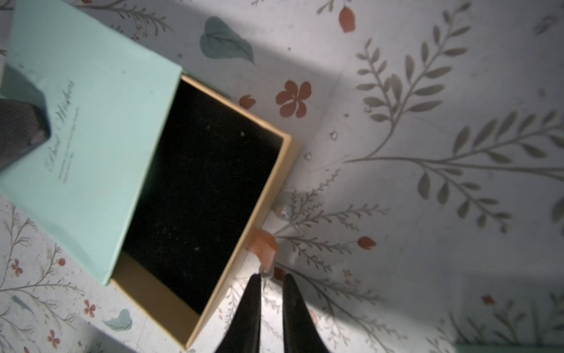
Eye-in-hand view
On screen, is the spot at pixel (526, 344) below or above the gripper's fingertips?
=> below
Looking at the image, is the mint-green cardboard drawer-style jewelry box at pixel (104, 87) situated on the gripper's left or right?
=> left
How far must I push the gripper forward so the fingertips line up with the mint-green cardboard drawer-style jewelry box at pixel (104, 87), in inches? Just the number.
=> 0.8
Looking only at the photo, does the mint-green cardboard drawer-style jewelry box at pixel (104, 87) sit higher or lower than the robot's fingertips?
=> higher
